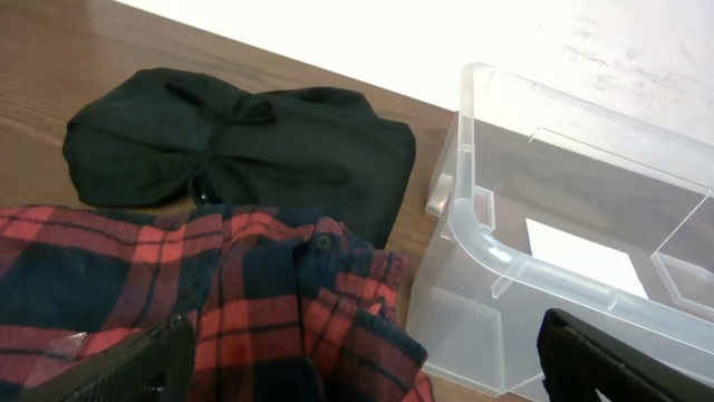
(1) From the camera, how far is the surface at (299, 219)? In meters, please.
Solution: 0.240
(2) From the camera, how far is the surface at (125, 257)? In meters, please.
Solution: 0.212
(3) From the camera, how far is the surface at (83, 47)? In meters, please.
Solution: 0.450
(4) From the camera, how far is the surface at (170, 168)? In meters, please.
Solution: 0.289
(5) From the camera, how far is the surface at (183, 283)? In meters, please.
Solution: 0.207
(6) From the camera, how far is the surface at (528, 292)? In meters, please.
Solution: 0.179
